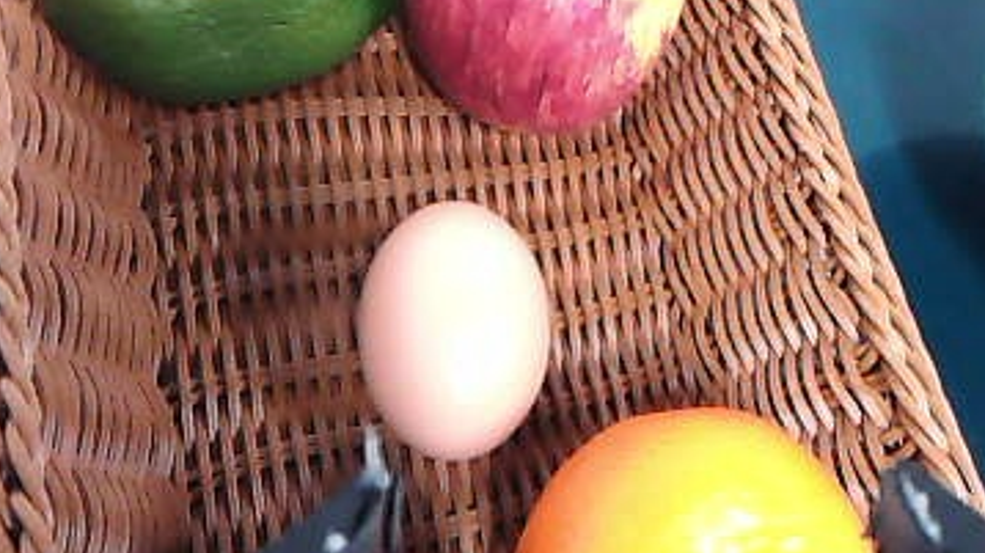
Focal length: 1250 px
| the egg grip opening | 4.4 cm |
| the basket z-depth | 30.6 cm |
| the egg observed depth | 27.9 cm |
